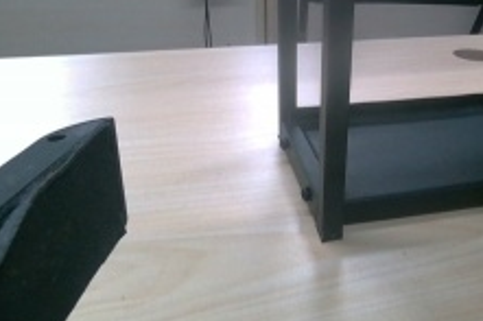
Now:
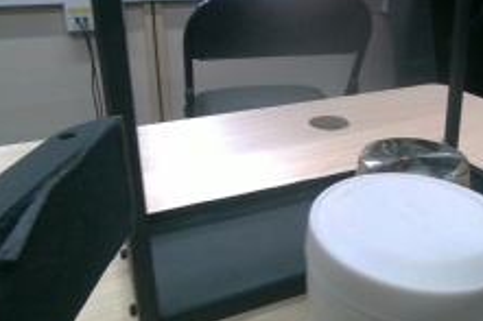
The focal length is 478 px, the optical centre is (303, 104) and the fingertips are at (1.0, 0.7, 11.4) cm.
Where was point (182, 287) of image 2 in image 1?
[353, 178]
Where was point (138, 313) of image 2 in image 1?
[319, 196]
